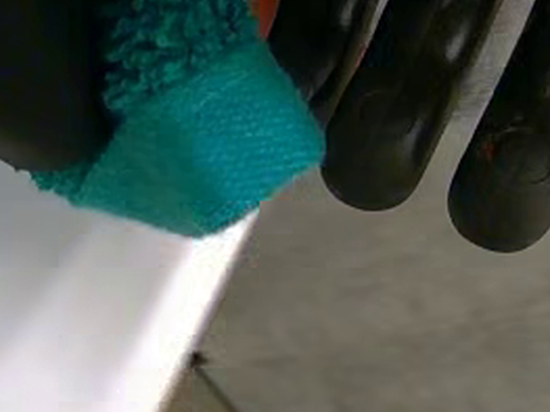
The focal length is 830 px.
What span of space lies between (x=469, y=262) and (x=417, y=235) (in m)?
0.065

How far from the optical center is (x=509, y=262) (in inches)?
35.39

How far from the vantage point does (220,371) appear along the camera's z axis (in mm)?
1176

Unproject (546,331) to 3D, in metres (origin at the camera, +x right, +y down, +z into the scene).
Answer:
(0.310, 0.144, 0.946)

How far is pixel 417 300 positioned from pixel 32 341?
81.9 cm

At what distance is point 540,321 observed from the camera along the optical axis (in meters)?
0.940

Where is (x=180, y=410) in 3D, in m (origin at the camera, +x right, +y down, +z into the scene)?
(-0.124, 0.271, 1.079)

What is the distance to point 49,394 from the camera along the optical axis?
0.192 m

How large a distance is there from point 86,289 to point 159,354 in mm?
31

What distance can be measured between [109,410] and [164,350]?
0.087ft

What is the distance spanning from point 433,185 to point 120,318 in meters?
0.680

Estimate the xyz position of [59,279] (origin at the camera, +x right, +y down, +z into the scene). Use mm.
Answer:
(-53, 18, 201)

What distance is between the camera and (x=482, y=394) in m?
1.048

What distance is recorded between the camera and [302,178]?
0.907m

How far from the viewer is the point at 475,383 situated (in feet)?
3.412

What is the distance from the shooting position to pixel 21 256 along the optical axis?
0.193 meters

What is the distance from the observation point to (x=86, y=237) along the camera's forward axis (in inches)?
8.33
